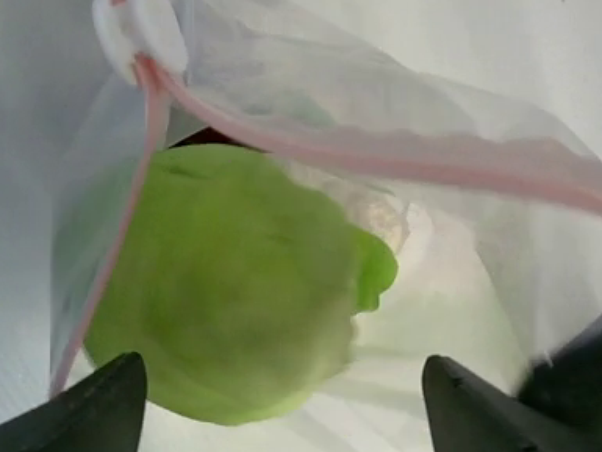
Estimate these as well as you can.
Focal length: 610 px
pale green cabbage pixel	<224, 285>
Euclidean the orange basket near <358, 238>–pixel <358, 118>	No orange basket visible.
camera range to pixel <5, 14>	31.4 cm.
